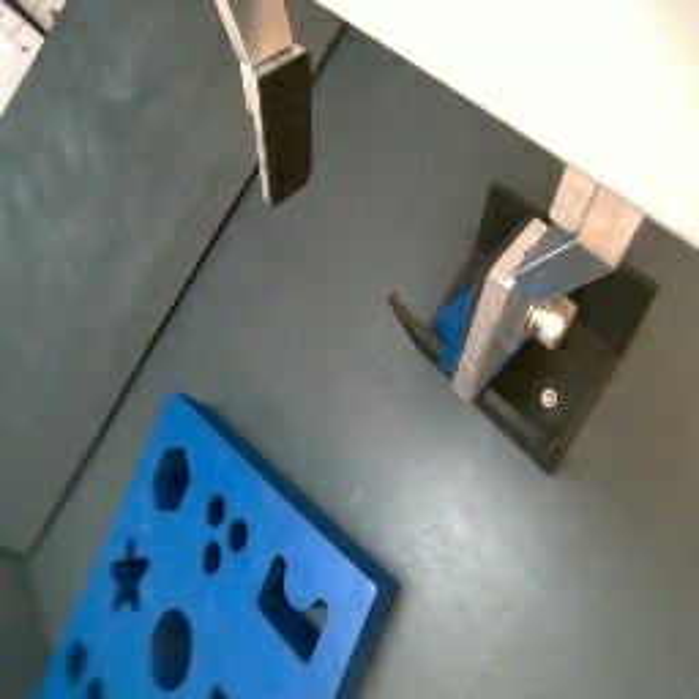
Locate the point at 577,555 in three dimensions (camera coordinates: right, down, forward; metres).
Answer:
(0.150, 0.097, 0.270)

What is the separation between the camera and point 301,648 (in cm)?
29.0

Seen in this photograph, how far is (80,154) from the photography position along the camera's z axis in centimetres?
43.0

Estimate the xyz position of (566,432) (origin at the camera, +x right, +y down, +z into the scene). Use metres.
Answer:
(0.149, 0.040, 0.282)

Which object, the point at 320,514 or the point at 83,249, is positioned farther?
the point at 83,249

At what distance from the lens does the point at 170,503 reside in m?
0.375

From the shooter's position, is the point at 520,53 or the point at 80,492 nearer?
the point at 520,53

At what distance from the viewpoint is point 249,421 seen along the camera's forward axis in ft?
1.321

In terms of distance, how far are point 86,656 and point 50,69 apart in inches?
16.34

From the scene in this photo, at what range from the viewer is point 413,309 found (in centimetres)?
35.8

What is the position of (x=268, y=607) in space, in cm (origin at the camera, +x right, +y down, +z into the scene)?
(-5.2, 13.9, 30.8)

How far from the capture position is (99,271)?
0.452 meters

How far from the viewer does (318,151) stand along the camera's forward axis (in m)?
0.447

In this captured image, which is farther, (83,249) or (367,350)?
(83,249)

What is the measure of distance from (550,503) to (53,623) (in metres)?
0.493

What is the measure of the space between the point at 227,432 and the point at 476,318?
30.4cm

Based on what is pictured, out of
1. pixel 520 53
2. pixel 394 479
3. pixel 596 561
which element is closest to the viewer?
pixel 520 53

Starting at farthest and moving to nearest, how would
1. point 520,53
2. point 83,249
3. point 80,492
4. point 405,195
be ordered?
point 80,492, point 83,249, point 405,195, point 520,53

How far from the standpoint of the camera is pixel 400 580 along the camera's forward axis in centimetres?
31.2

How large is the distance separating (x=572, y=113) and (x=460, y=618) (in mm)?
280

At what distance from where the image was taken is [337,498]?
1.141ft

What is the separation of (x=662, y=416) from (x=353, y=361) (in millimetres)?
220

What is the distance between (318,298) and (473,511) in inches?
7.72
